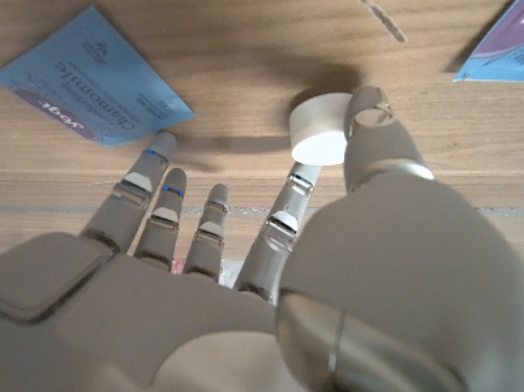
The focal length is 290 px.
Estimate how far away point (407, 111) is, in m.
0.147
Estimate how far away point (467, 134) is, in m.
0.162
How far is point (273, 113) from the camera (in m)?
0.154
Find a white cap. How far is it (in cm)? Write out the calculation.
Location: (317, 129)
Opposite edges: (320, 95), (320, 166)
Size in the image = 166 - 95 = 71 px
Actual size ≈ 3.2 cm
Distance from the camera = focal length · actual size / size in the image = 290 · 3.2 / 71 = 13.1 cm
